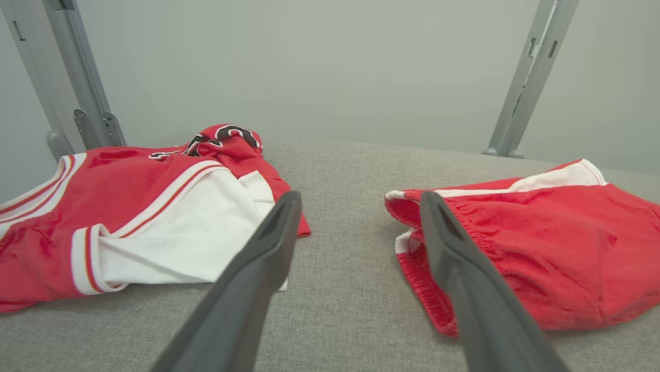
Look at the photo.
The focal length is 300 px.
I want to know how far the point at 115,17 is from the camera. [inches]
25.8 in.
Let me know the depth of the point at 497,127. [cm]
71.0 cm.
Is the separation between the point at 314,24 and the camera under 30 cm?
No.
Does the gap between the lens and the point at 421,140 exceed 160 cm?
No.
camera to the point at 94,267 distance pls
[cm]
18.4 cm.
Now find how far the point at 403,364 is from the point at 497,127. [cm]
69.6 cm.
